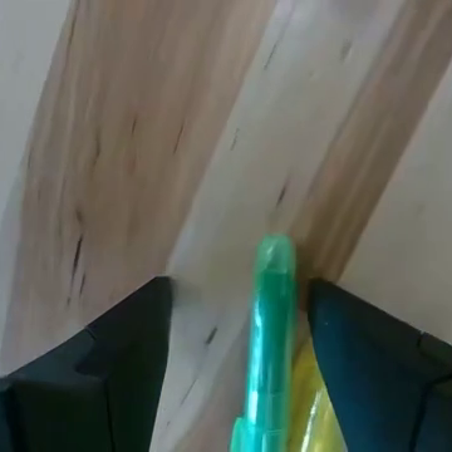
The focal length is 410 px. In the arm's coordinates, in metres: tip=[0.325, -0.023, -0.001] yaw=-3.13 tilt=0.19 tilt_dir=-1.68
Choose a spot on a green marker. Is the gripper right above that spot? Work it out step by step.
Green marker: at (261, 427)
Going straight down, the gripper lands at: (247, 301)
Error right in the picture ~ 0.004 m
Error up in the picture ~ -0.034 m
Picture right, in the arm's axes = (cos(yaw), sin(yaw)) = (cos(-3.13), sin(-3.13)) = (-1.000, -0.012)
Picture up, in the arm's axes = (-sin(yaw), cos(yaw)) = (0.012, -1.000)
Move = error right * picture right + error up * picture up = 0.004 * (-1.000, -0.012) + (-0.034) * (0.012, -1.000) = (-0.004, 0.034) m
Target = tip + move = (0.325, -0.023) + (-0.004, 0.034) = (0.321, 0.011) m
Length of the move = sqrt((-0.004)**2 + 0.034**2) = 0.034 m
Lined up (within 0.02 m)? 0.034 >= 0.02, so no
